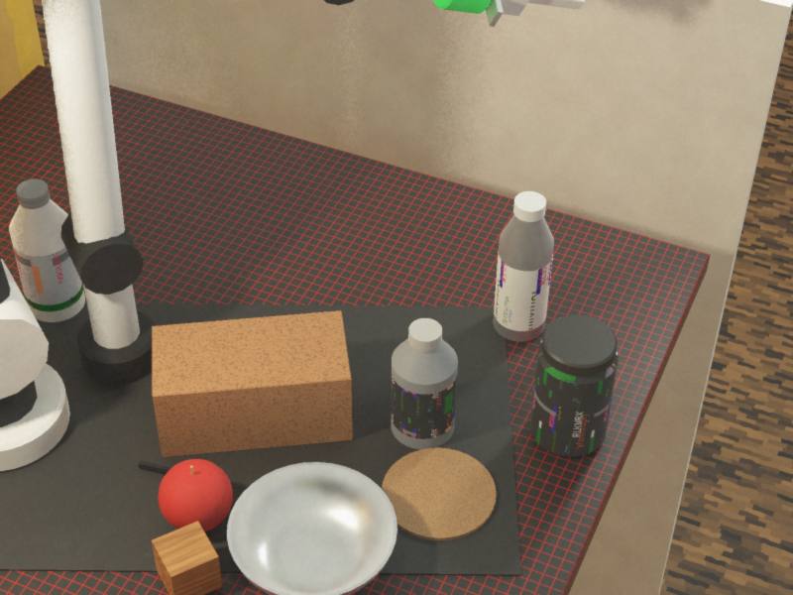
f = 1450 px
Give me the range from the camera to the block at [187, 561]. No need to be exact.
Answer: 4 feet.
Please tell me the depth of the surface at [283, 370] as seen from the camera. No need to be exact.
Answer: 4 feet.
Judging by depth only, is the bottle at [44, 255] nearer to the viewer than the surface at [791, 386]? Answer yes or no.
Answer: Yes.
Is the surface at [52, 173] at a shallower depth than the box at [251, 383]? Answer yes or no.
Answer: No.
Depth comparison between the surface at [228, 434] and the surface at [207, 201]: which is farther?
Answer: The surface at [207, 201].
